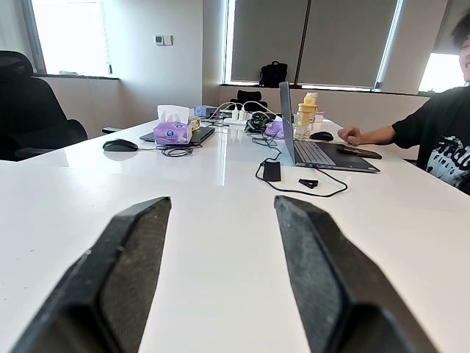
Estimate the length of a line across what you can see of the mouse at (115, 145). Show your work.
Physical size ≈ 10.0 cm
Opposite edges: (103, 145), (136, 145)
Size in the image = 136 - 103 = 33 px
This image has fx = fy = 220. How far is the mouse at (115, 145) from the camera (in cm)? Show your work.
Depth = focal length × physical size / size in the image = 220 × 10.0 / 33 = 66.7 cm
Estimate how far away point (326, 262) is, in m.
0.059
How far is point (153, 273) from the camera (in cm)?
7.9
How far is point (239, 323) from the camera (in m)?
0.221
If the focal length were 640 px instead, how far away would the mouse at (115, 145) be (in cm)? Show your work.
Depth = focal length × physical size / size in the image = 640 × 10.0 / 33 = 193.9 cm
